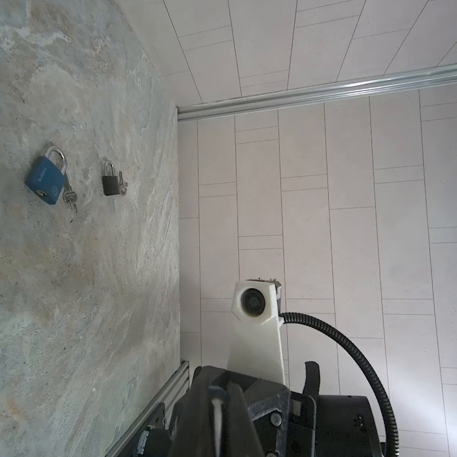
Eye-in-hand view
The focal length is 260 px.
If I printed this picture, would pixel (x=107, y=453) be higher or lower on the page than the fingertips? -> lower
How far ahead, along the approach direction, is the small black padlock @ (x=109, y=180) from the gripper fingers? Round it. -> 35 cm
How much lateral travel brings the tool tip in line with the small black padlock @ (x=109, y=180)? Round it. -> 15 cm left
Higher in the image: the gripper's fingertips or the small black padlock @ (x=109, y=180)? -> the small black padlock @ (x=109, y=180)
